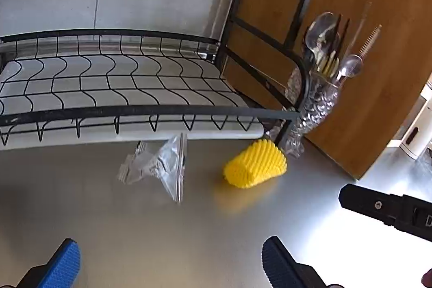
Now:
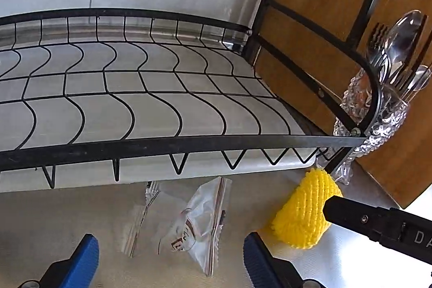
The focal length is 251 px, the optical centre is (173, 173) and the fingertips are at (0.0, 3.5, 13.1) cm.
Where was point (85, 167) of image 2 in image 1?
[96, 130]
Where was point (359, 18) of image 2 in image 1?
[292, 24]
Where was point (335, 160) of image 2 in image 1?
[280, 134]
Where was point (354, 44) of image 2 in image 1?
[291, 45]
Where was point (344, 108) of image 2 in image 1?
[286, 94]
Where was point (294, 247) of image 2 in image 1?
[238, 187]
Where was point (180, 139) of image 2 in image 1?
[153, 106]
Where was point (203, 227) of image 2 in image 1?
[171, 165]
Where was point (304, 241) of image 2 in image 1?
[246, 182]
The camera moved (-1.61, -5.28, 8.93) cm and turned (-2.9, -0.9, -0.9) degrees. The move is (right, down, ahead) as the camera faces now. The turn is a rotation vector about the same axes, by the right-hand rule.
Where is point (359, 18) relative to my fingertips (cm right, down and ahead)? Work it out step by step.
Match in image 1: (292, 24)
Lens distortion: too large to triangulate
Depth ≈ 15.4 cm
Right of the camera ≈ 17.8 cm
Down from the camera ≈ -14.8 cm
Offset = (right, down, depth) - fingertips = (17.8, -14.8, 15.4) - (0.0, 3.5, 13.1) = (17.8, -18.3, 2.3) cm
Would the fingertips close on that exact spot? no
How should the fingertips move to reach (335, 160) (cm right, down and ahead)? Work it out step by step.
Match in image 1: (280, 134)
Lens distortion: too large to triangulate
Depth ≈ 22.0 cm
Right of the camera ≈ 16.8 cm
Down from the camera ≈ -1.3 cm
Offset = (right, down, depth) - fingertips = (16.8, -1.3, 22.0) - (0.0, 3.5, 13.1) = (16.8, -4.8, 8.9) cm
Would the fingertips close on that exact spot? no
